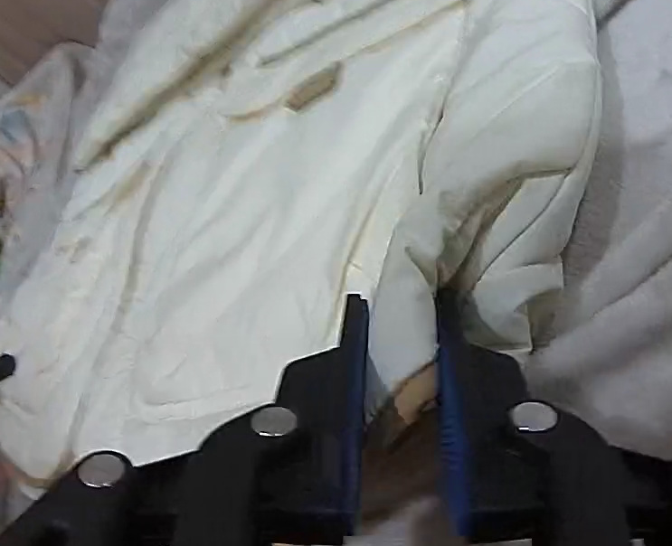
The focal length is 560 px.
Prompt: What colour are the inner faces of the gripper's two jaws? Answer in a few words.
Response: Dark blue

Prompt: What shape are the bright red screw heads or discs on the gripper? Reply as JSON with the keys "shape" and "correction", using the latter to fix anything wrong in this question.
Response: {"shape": "round", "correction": "The discs on the gripper are silvery, not bright red."}

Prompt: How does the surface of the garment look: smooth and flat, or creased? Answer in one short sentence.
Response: The garment's surface is creased, with folds and wrinkles across it.

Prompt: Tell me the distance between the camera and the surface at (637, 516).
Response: About 68 mm

